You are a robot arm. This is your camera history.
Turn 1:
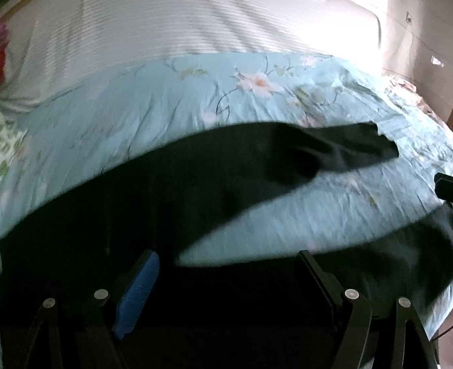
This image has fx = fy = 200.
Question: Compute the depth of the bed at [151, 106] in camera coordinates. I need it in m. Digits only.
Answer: 0.361

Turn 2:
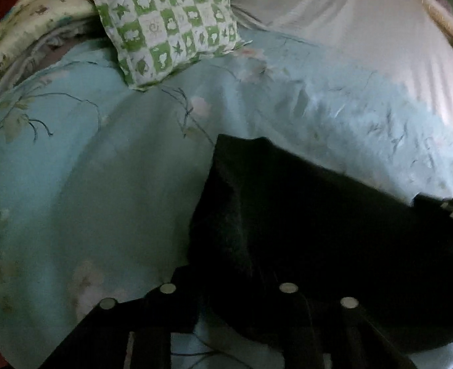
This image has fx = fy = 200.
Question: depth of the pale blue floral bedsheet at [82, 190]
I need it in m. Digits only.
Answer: 0.143

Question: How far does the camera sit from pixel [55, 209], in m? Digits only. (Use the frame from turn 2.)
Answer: 0.128

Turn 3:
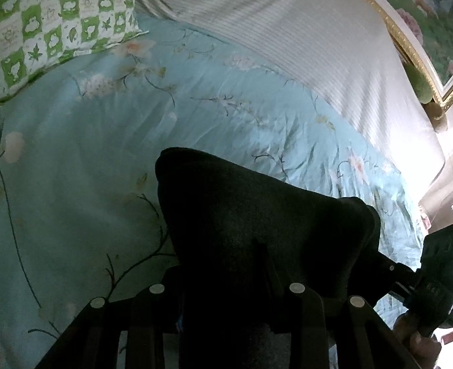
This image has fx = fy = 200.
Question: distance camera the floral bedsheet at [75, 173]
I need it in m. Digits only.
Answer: 0.147

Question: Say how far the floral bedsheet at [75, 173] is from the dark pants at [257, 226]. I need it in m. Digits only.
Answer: 0.161

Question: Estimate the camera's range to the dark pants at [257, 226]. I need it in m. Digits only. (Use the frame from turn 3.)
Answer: 0.121

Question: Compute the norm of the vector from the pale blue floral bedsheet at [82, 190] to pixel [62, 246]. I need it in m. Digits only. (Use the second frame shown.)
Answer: 0.052

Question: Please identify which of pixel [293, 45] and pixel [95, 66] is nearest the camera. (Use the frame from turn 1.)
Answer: pixel [95, 66]

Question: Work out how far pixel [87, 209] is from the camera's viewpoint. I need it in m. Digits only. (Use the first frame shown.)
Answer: 0.215

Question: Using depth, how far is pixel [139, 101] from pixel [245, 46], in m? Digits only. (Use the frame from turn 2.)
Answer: 0.359

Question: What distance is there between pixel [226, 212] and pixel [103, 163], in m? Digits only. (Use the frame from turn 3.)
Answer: 0.134

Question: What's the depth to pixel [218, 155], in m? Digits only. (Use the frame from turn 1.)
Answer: 0.269

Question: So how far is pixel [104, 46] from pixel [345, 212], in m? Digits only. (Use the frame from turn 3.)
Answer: 0.455

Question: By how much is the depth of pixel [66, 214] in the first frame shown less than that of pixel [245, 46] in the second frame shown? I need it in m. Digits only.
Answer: 0.218

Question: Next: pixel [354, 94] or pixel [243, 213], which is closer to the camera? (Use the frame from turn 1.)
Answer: pixel [243, 213]

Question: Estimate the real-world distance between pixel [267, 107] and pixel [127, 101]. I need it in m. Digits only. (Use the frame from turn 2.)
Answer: 0.185

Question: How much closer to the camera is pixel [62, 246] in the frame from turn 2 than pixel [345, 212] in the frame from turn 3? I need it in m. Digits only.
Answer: 0.061

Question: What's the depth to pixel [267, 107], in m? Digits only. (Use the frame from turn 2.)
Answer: 0.258

